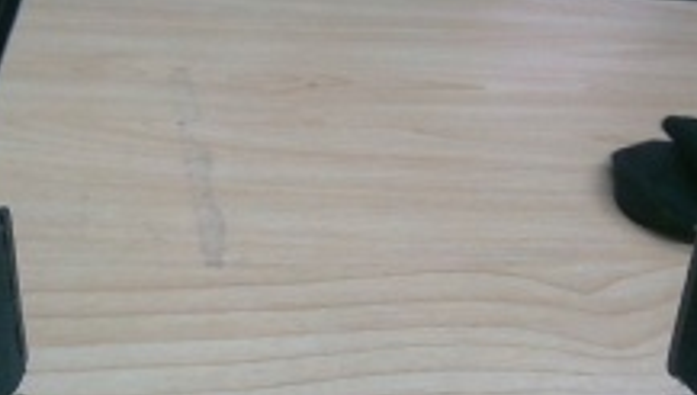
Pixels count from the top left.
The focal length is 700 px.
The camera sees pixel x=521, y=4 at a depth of 53 cm.
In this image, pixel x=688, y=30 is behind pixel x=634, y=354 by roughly 33 cm.
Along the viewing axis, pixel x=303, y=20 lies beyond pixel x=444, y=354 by 22 cm.
